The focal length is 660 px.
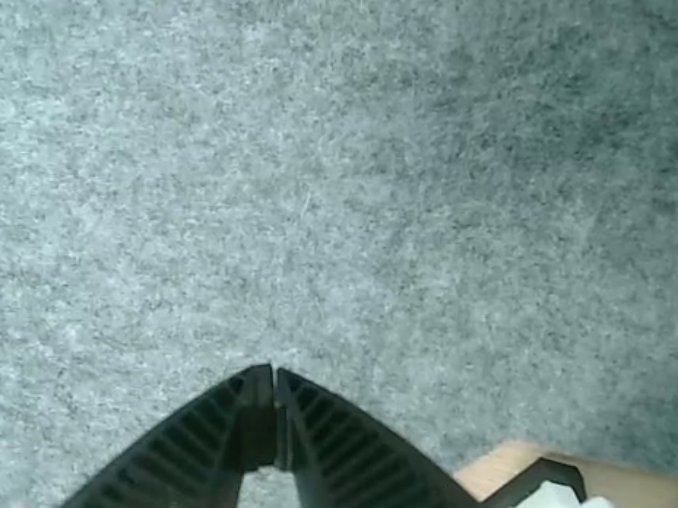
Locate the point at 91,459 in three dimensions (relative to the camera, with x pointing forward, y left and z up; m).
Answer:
(0.236, 0.090, -0.075)

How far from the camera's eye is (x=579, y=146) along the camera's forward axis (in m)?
0.198

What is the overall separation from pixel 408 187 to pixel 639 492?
134mm

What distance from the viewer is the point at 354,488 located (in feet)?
0.312

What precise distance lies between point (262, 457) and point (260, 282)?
0.100m

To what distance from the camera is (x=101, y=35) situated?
0.649 ft

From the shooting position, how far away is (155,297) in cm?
21.8

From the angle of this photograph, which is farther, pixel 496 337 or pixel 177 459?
pixel 496 337

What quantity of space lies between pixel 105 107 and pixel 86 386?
0.097 metres

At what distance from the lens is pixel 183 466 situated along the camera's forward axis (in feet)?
0.325

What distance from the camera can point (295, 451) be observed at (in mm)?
113

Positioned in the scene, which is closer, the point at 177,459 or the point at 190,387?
the point at 177,459

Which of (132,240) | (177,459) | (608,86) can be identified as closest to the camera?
(177,459)

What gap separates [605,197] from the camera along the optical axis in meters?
0.201

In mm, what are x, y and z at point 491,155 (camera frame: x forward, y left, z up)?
(200, -46, 29)

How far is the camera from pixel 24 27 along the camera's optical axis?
199 mm

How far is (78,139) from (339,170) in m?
0.083

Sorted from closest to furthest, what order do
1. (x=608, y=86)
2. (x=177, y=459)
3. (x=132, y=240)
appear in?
(x=177, y=459)
(x=608, y=86)
(x=132, y=240)

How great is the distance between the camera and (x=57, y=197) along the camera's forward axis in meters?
0.212

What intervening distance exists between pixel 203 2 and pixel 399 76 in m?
0.061

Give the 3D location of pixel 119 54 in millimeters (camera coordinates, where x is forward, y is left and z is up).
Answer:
(199, 67, 60)

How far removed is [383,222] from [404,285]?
0.071ft

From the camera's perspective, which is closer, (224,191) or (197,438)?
(197,438)
